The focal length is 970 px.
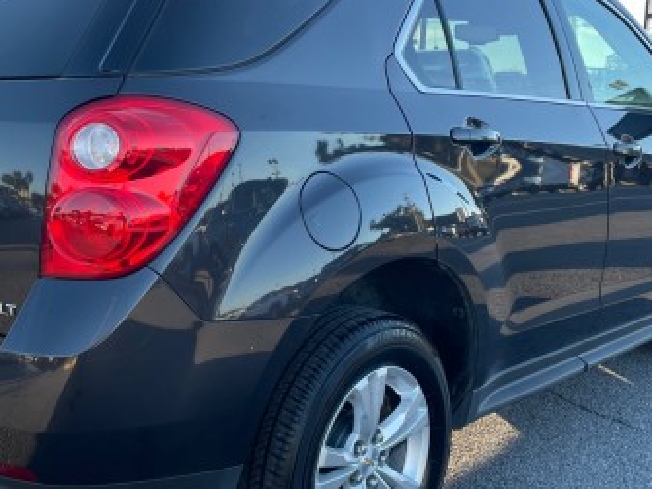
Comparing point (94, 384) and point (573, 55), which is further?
point (573, 55)

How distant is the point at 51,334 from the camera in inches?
77.3

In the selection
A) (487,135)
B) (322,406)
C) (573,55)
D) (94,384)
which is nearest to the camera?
(94,384)

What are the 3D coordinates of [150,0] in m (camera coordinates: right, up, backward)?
(-0.40, 0.55, -2.21)

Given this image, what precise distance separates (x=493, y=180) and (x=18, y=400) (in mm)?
1605

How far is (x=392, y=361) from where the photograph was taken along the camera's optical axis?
2.63 meters

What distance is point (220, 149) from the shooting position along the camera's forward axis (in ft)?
6.96

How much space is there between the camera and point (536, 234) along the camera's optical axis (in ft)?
10.5

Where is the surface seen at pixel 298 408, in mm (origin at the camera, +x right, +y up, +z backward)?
(-66, -393, -2322)

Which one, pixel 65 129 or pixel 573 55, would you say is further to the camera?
pixel 573 55

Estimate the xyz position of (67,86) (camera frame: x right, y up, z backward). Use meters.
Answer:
(-0.57, 0.35, -2.11)

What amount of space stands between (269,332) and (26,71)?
0.82m

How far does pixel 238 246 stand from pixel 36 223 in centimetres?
44

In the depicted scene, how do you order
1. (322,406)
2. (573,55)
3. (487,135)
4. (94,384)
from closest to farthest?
(94,384), (322,406), (487,135), (573,55)

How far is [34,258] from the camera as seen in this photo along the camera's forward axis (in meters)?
2.05

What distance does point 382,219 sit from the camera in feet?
8.19

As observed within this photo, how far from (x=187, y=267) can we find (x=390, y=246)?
671mm

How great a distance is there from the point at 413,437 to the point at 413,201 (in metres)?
0.68

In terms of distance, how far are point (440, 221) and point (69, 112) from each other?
1109 millimetres

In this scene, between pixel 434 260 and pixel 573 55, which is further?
pixel 573 55

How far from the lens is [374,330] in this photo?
8.26ft

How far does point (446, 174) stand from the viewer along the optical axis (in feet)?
9.11

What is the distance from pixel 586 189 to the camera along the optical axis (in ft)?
11.5
